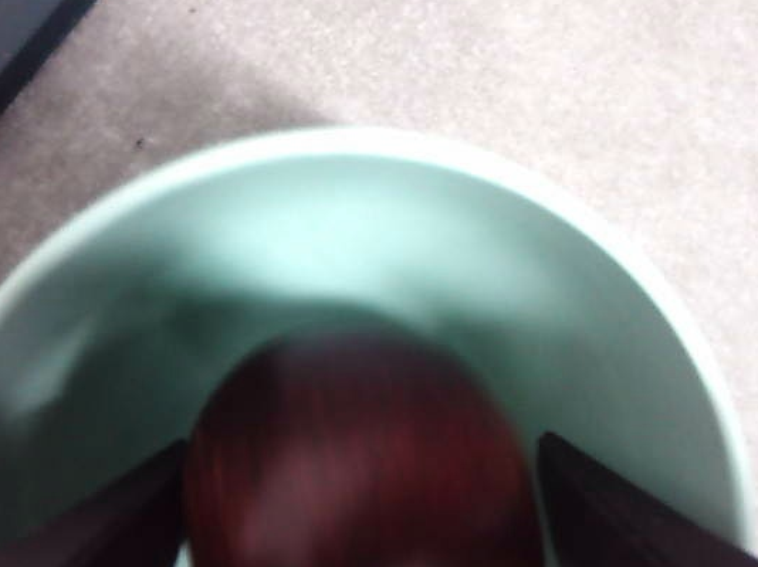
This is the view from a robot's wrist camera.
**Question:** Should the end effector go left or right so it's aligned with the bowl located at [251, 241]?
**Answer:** That's left.

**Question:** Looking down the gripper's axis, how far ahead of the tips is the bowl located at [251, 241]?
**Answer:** Estimated 2.2 centimetres.

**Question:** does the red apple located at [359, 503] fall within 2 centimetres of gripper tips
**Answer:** No

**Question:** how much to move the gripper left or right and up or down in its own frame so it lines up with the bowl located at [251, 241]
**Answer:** The gripper should go 2.5 centimetres left and 3.6 centimetres up.

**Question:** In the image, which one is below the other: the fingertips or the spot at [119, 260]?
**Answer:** In the image, the fingertips are below the spot at [119, 260].

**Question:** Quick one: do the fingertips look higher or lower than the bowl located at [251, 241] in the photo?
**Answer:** In the photo, the fingertips appear lower than the bowl located at [251, 241].

